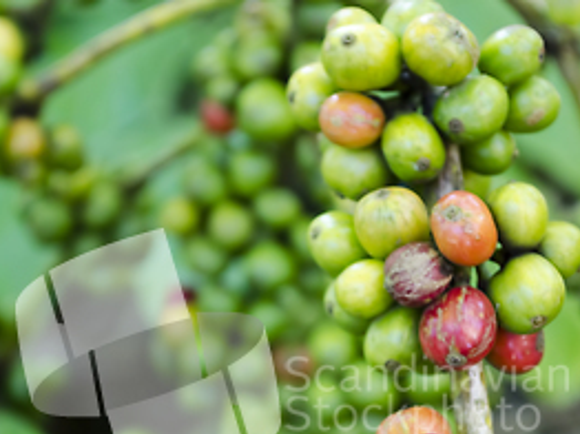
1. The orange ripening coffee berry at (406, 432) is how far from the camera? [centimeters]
21.4cm
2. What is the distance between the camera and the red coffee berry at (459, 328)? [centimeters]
20.8cm
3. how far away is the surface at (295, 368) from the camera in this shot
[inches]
13.9in
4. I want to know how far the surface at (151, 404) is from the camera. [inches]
13.4in
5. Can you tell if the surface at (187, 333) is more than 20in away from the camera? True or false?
false
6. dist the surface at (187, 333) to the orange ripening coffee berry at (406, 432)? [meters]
0.130m
